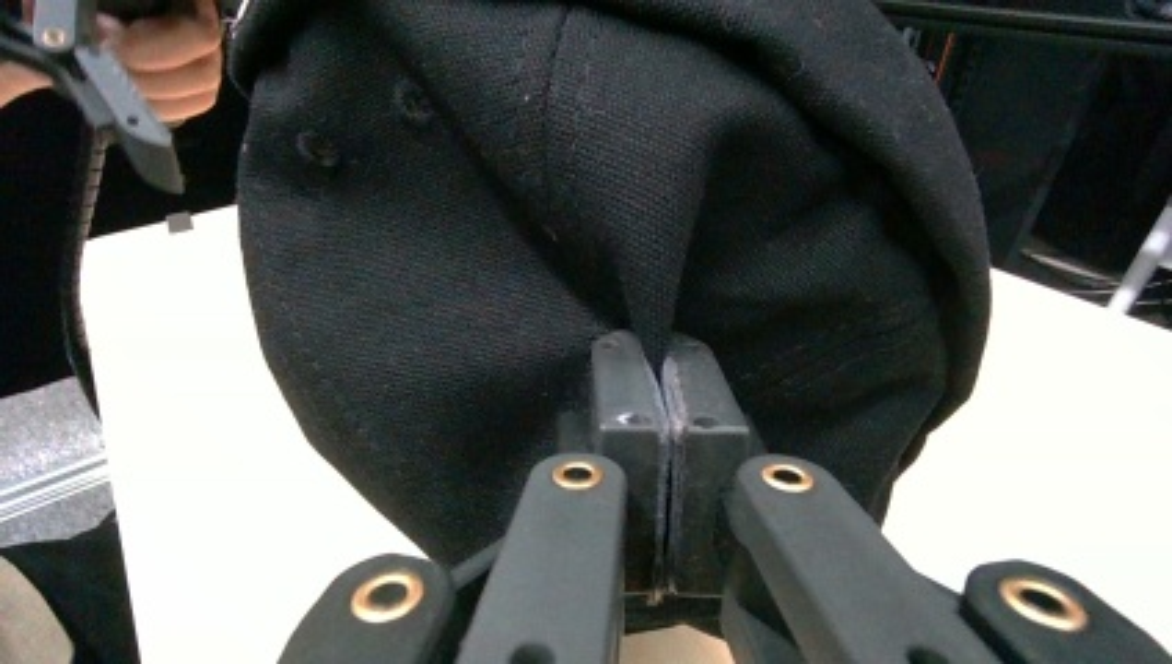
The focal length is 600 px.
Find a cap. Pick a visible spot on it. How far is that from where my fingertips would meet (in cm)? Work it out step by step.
Where the fingertips would meet: at (632, 366), depth ≈ 11.2 cm
Cap: at (457, 278), depth ≈ 11.8 cm
Ahead = object depth − fingertip depth = 11.8 − 11.2 = 0.6 cm
Right of the fingertips ≈ -3.4 cm
Down from the fingertips ≈ -1.7 cm
Total distance = √(ahead² + right² + down²) = √(0.6² + (-3.4)² + (-1.7)²) = 3.8 cm
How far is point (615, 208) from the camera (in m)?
0.093
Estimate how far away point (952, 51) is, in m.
1.543
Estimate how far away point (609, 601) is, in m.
0.052
